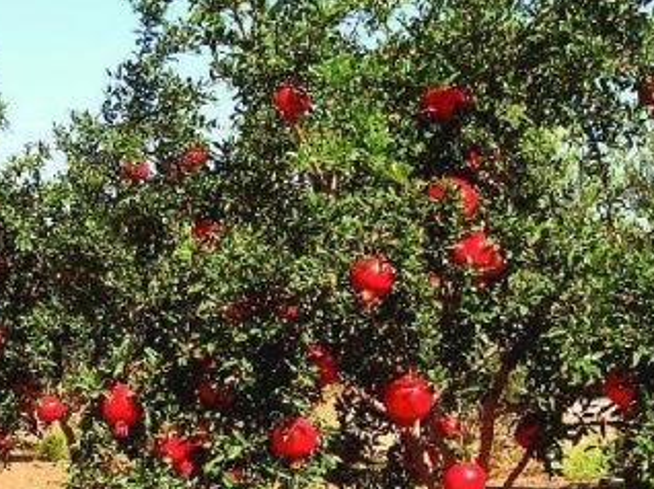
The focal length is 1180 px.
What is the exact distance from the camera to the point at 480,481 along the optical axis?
632cm

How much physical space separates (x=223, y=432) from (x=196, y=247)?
1113mm

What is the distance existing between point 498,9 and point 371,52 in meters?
0.80

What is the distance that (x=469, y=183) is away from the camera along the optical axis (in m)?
6.78

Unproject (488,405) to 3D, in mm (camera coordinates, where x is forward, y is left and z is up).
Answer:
(7448, -1020, -1021)

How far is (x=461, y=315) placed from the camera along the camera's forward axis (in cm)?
650

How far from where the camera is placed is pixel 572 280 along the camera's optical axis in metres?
6.13

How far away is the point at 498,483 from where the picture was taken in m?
20.8

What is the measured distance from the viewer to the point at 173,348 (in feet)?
23.3

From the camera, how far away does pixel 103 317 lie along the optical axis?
1012cm

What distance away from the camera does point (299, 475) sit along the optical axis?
6335 mm

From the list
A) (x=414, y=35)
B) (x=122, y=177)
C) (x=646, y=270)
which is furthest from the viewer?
(x=122, y=177)

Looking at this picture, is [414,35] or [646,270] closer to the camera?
[646,270]

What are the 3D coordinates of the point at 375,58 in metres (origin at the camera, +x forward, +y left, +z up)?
(6.84, -0.28, 1.08)

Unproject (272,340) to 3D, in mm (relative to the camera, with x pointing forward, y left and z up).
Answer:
(6483, 299, -526)

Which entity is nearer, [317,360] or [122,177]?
[317,360]

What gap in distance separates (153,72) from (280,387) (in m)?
4.53

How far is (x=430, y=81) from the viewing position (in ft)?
21.6

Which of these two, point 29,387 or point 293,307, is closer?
point 293,307

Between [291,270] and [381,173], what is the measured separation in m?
0.79

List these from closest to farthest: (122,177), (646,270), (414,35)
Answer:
(646,270) < (414,35) < (122,177)

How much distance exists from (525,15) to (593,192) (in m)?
1.26

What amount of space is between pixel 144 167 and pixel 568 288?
4282 millimetres
